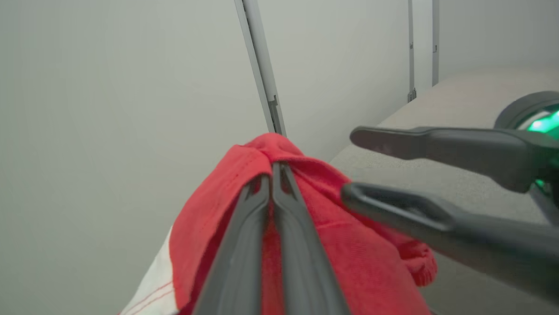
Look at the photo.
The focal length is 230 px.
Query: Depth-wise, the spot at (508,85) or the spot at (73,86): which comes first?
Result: The spot at (73,86)
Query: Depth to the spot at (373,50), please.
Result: 1.111 metres
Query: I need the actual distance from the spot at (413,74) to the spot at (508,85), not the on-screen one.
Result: 0.847 metres
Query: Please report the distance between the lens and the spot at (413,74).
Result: 1.475 metres
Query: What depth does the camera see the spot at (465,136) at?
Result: 0.096 metres
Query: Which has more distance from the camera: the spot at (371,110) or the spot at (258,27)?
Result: The spot at (371,110)
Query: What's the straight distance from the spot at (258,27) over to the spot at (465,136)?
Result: 0.698 metres
